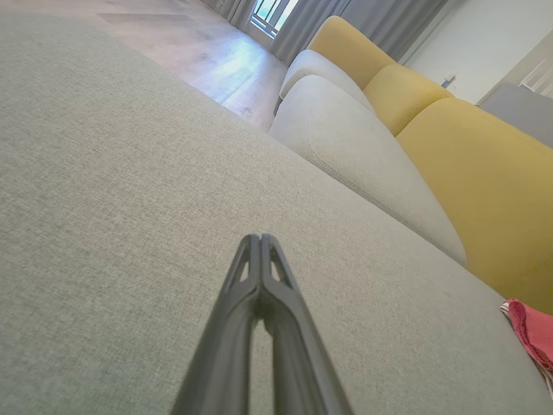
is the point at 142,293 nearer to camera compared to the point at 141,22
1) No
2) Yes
2
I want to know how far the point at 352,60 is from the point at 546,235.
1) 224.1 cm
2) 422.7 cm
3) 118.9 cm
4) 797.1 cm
1
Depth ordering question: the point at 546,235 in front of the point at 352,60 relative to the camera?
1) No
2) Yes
2
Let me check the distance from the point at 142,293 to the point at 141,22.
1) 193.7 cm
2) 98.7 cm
1
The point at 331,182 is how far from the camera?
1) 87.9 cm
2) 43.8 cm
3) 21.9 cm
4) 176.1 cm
2
